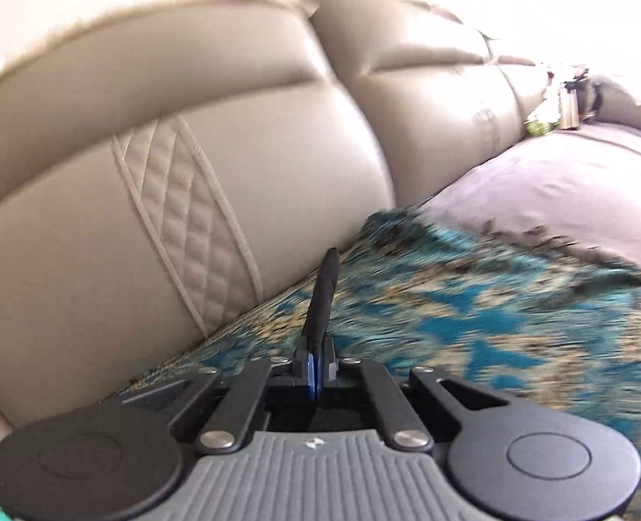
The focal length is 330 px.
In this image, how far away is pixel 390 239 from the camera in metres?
0.41

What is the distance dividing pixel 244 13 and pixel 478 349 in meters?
0.51

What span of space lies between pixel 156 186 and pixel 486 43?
1.05m

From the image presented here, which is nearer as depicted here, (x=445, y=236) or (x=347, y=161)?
(x=445, y=236)

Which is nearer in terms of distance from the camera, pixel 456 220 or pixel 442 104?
pixel 456 220

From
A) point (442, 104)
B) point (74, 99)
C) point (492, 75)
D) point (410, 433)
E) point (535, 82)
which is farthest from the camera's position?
point (535, 82)

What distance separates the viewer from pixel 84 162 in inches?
10.98

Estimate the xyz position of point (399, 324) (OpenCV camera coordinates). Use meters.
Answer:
(0.066, 0.053, 0.270)

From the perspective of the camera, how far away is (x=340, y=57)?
50.0cm

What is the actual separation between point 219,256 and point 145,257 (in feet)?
0.26

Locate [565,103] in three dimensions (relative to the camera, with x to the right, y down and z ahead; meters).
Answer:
(0.914, -0.583, 0.881)

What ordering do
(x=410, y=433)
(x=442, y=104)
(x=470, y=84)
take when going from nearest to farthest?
(x=410, y=433), (x=442, y=104), (x=470, y=84)

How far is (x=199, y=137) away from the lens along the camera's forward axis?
339 mm

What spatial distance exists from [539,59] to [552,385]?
1.54 metres

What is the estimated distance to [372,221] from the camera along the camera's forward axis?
1.428 feet

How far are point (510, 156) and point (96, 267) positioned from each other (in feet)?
2.62

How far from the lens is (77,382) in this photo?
0.872ft

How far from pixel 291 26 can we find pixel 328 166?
0.834 ft

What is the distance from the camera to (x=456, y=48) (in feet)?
2.20

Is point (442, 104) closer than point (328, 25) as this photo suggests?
No

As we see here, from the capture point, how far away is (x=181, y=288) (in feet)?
1.05

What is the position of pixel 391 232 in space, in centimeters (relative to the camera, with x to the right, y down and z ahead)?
(8.9, -3.5, 40.9)

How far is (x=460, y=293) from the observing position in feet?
0.95
